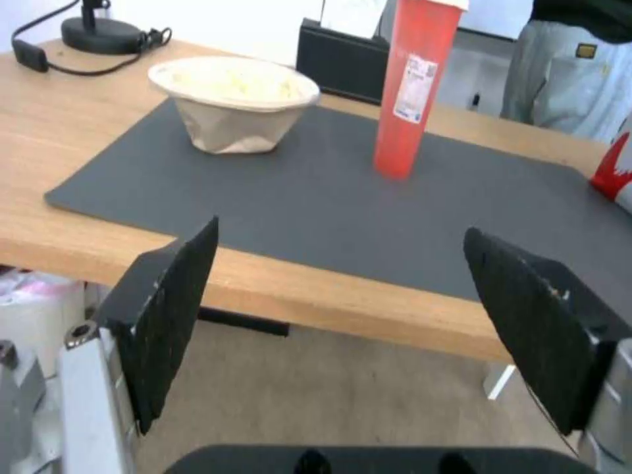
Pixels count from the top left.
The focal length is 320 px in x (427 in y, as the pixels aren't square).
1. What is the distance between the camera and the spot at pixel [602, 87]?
98.3 centimetres
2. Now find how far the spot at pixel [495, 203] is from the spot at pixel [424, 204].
12.5 centimetres
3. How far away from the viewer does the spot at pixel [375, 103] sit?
67.3 centimetres
